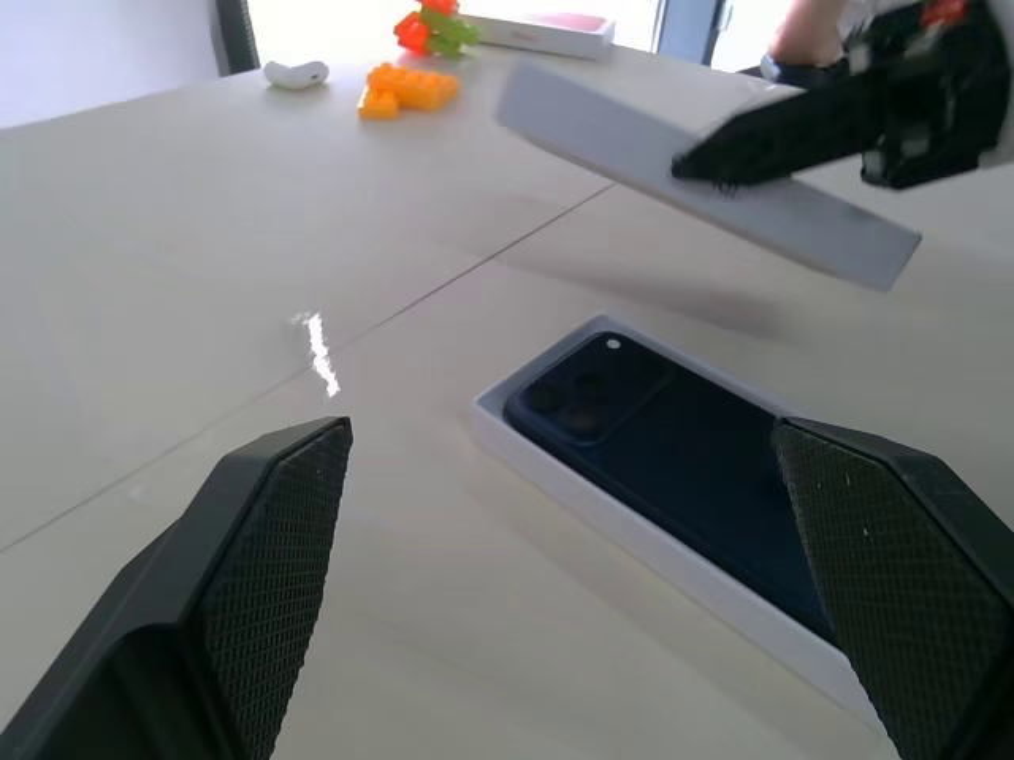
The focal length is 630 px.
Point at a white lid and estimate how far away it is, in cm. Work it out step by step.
Position in the image: (697, 190)
Edge pixels: (504, 89), (902, 268)
Size in pixels = sqrt((902 - 504)**2 + (268 - 89)**2) = 436 px
Actual size ~ 18.7 cm
Depth = focal length * actual size / size in pixels = 630 * 18.7 / 436 = 27.0 cm
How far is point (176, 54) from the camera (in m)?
0.74
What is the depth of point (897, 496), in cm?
7.1
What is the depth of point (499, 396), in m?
0.25
